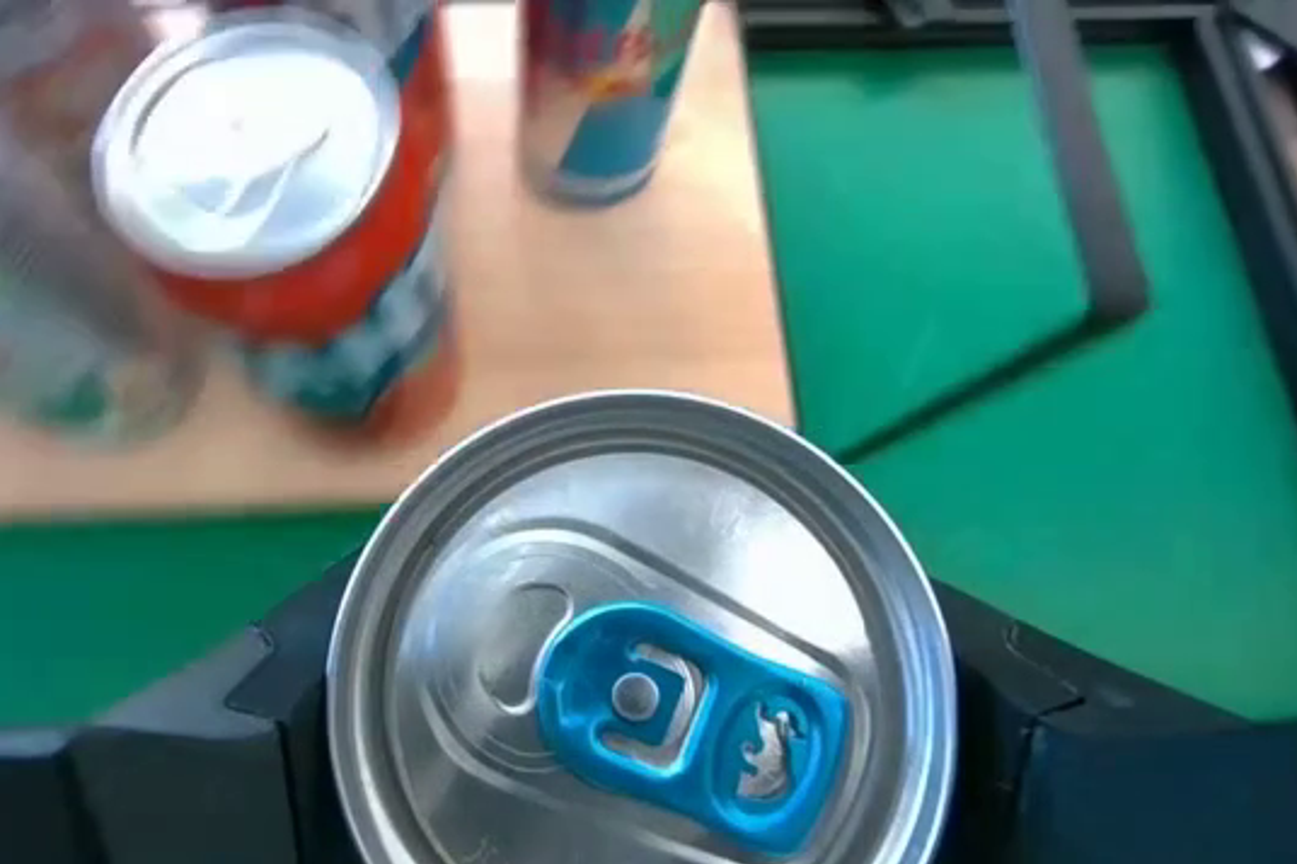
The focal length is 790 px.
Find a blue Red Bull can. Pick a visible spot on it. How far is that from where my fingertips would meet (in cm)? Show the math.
Where the fingertips would meet: at (623, 570), depth: about 10.9 cm
Blue Red Bull can: at (606, 47), depth: about 20.8 cm
Forward = object depth - fingertip depth = 20.8 - 10.9 = 9.9 cm
Right of the fingertips: about 0.5 cm
Down from the fingertips: about -12.2 cm
Distance = sqrt(forward^2 + right^2 + down^2) = sqrt(9.9^2 + 0.5^2 + (-12.2)^2) = 15.7 cm
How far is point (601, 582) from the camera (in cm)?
7.1
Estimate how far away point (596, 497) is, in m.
0.074
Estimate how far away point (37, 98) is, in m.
0.208
